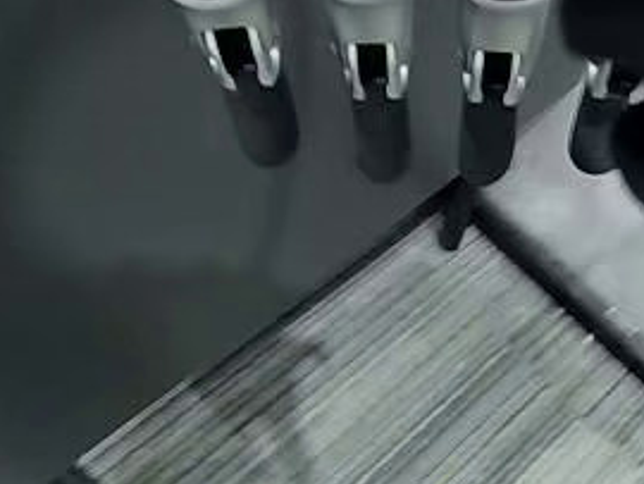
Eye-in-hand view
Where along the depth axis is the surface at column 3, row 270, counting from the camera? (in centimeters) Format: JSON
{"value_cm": 25.4}

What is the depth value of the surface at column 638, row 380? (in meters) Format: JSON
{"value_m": 0.673}

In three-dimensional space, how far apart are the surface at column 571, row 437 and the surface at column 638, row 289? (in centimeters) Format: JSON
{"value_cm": 15.1}

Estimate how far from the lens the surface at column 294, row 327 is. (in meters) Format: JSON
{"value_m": 0.706}

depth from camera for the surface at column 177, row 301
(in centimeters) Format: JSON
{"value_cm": 33.9}

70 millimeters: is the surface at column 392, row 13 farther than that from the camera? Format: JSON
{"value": true}

